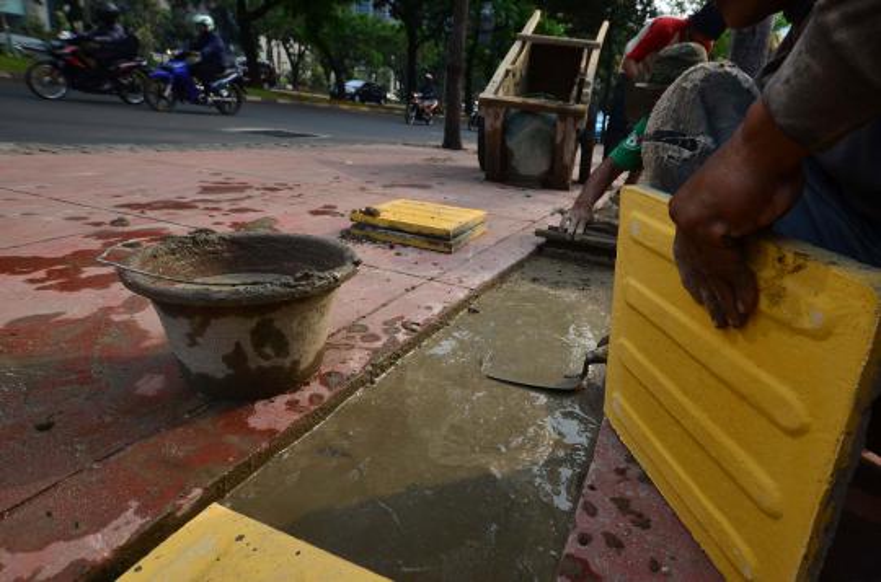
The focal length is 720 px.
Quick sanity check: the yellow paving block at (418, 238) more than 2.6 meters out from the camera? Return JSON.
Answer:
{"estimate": false}
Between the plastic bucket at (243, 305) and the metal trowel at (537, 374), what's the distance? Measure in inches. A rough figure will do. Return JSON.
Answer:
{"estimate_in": 21}
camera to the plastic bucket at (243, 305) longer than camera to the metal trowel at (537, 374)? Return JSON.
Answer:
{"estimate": false}
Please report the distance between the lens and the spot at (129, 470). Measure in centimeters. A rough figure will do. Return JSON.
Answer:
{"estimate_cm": 90}
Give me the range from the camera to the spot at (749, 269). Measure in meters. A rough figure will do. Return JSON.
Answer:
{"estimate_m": 0.75}
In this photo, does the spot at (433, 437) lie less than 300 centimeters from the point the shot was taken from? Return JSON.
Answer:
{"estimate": true}
